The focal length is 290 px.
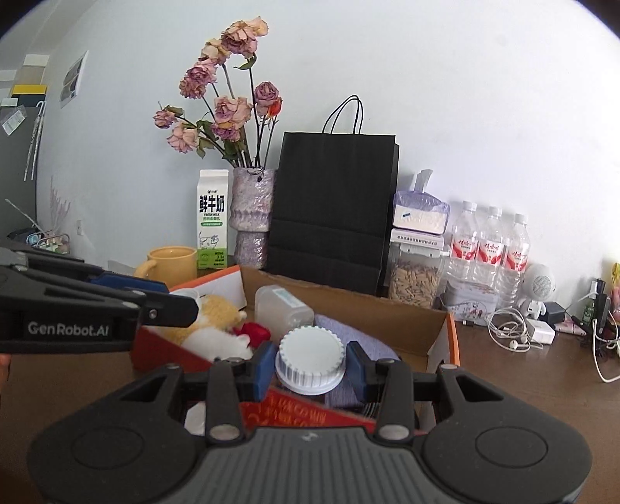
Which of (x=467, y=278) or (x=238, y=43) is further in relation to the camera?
(x=467, y=278)

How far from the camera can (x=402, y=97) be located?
54.0 cm

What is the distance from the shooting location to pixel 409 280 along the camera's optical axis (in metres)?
0.53

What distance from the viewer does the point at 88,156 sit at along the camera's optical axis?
1.07 m

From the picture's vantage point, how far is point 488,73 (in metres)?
0.44

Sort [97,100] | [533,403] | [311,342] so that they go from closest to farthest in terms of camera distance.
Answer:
[311,342] < [533,403] < [97,100]

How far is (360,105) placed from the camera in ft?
1.87

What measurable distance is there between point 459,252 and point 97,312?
23.67 inches

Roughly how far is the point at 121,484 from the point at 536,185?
73.8 cm

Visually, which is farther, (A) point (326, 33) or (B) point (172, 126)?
(B) point (172, 126)

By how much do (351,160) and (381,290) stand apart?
273 mm

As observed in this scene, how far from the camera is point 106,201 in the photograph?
1058 mm

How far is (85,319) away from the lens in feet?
0.24

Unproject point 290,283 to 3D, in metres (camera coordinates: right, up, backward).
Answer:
(-0.029, -0.005, -0.421)

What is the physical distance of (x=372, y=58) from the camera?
1.748 feet

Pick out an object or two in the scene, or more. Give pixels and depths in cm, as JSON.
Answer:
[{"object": "wooden table", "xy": [543, 387], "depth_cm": 28.5}, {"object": "ribbed white cap", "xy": [310, 358], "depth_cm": 13.5}]

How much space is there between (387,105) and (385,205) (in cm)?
26.8

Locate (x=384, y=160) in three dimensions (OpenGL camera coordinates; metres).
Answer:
(0.138, 0.224, -0.497)
